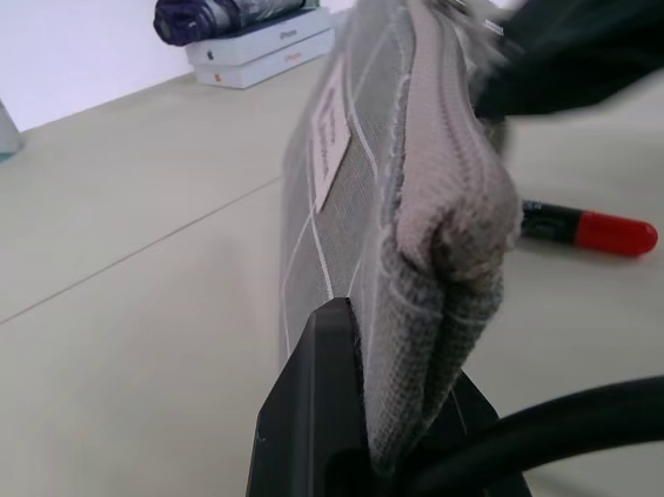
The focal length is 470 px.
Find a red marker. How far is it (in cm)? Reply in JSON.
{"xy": [587, 228], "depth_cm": 21.8}
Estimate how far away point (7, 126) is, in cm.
47.7
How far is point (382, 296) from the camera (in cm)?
5.7
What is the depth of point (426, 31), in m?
0.10
